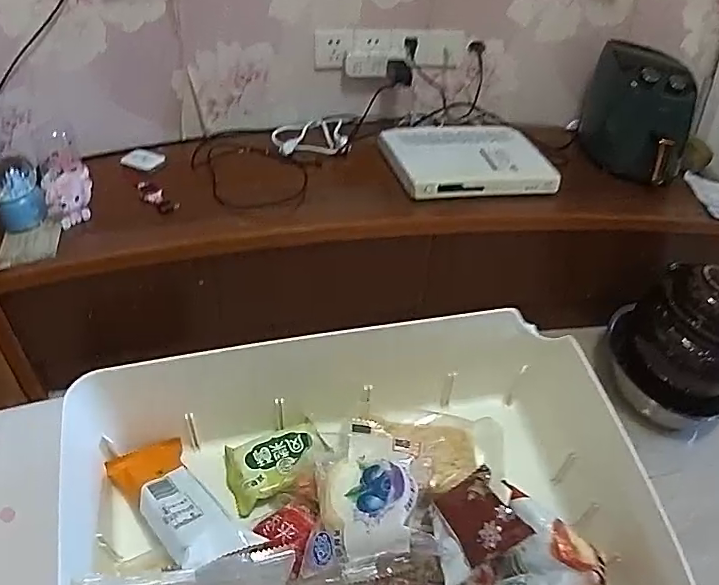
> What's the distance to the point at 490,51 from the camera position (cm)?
~136.8 cm
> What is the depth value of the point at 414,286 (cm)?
~127.2 cm
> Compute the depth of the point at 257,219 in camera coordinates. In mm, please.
~1122 mm
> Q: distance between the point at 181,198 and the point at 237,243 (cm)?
~18.5 cm
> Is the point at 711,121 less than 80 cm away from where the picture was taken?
no
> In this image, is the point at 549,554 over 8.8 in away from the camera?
yes
